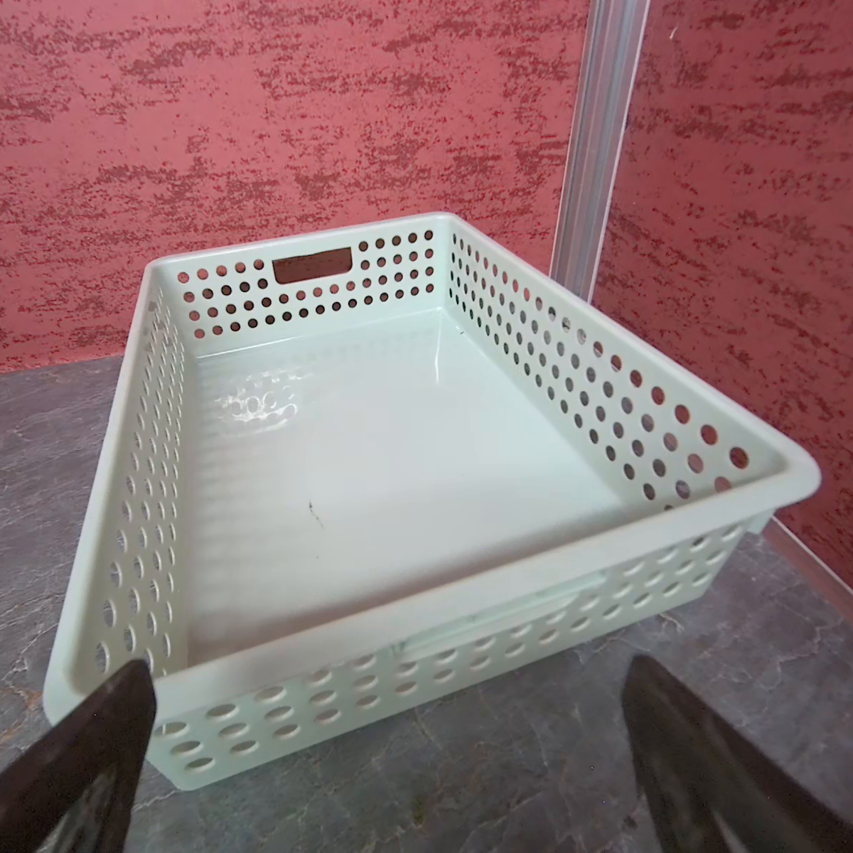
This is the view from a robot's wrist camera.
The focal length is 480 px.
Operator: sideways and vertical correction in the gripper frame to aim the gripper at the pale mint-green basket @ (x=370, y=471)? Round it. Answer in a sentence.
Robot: It's 0.01 m to the left and 0.07 m down in the gripper's frame.
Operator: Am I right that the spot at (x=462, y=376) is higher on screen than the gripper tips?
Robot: Yes.
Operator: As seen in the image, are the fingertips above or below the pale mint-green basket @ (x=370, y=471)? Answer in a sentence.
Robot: In the image, the fingertips are below the pale mint-green basket @ (x=370, y=471).
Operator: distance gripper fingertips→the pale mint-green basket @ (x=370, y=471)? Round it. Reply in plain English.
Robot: Distance from the fingertips to the pale mint-green basket: 0.20 m.
